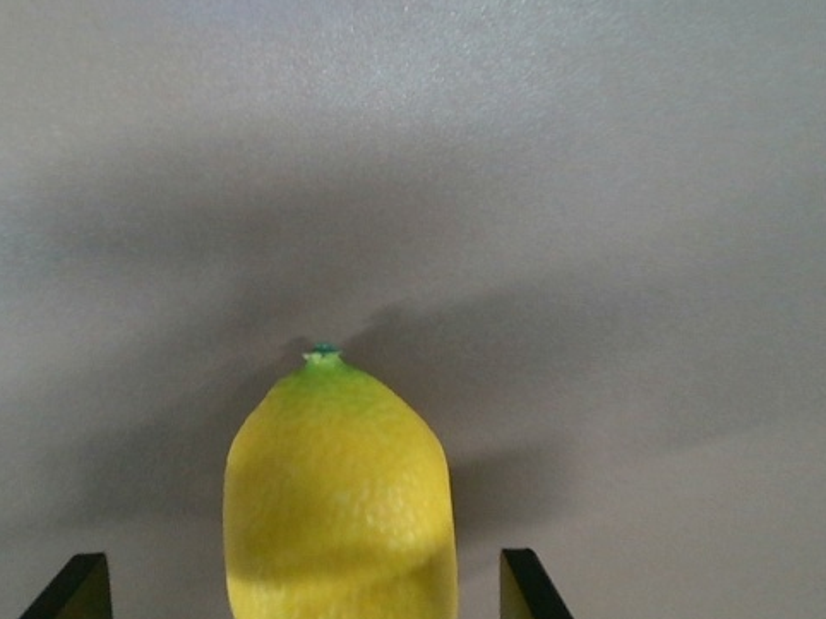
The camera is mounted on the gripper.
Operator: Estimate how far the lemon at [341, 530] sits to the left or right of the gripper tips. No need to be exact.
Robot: 1 cm to the right
